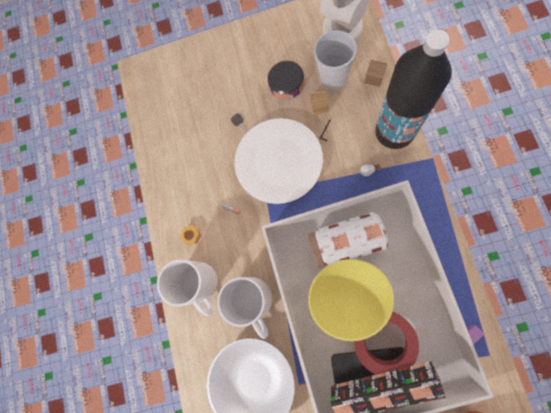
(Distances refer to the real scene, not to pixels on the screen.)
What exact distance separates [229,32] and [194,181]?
15.49 inches

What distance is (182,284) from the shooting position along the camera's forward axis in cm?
78.7

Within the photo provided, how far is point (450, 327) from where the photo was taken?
69.6 cm

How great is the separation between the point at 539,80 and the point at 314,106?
136.4 centimetres

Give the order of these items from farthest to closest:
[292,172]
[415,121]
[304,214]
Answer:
1. [292,172]
2. [304,214]
3. [415,121]

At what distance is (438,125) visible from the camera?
1587 mm

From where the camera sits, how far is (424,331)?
2.302 ft

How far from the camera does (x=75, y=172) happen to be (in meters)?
1.799

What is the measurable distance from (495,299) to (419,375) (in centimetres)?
104.4

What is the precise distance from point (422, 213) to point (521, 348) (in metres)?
1.040

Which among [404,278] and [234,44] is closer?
[404,278]

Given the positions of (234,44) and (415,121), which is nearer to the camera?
(415,121)

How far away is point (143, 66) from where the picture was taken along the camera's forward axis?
3.010 ft

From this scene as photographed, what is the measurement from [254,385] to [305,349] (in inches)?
4.99

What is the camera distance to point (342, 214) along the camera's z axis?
0.769 m

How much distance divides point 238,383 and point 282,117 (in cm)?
58.9

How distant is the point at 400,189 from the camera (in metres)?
0.739

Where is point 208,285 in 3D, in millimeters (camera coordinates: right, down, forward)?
(-135, 161, 725)

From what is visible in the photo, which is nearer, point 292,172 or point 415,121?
point 415,121

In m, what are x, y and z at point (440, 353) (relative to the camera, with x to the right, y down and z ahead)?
(0.320, 0.285, 0.690)

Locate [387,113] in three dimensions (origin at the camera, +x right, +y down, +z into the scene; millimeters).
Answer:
(209, -174, 664)

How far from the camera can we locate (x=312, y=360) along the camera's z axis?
72.0 cm

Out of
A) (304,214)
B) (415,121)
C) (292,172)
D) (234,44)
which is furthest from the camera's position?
(234,44)
